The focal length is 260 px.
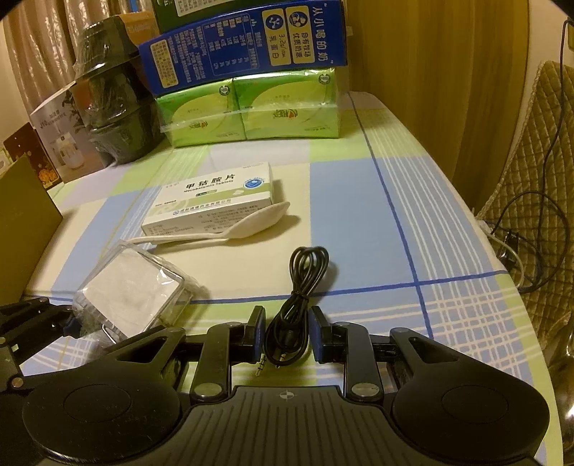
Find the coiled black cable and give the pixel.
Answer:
[300, 298]

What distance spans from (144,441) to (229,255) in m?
0.185

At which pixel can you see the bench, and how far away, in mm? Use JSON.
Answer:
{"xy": [395, 201], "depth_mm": 235}

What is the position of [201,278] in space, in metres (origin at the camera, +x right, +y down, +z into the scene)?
(-0.067, 0.025, 0.205)

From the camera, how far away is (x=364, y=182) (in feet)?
0.852

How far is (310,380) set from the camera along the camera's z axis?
141mm

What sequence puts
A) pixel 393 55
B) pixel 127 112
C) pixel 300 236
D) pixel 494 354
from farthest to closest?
pixel 393 55, pixel 127 112, pixel 300 236, pixel 494 354

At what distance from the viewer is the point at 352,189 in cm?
25.3

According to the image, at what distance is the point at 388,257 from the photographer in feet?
0.636

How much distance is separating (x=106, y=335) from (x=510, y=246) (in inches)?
28.32

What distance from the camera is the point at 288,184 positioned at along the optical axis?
0.273 meters

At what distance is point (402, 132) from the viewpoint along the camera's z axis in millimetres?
331

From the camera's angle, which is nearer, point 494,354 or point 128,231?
point 494,354

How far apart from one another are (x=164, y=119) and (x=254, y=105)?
0.146 meters

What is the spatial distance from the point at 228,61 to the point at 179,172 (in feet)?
0.532

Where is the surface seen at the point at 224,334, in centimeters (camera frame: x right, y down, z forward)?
(-2.0, 2.9, 8.5)

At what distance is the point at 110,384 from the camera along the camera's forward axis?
0.163ft

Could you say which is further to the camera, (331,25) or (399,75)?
(399,75)

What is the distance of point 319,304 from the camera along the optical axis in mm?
177
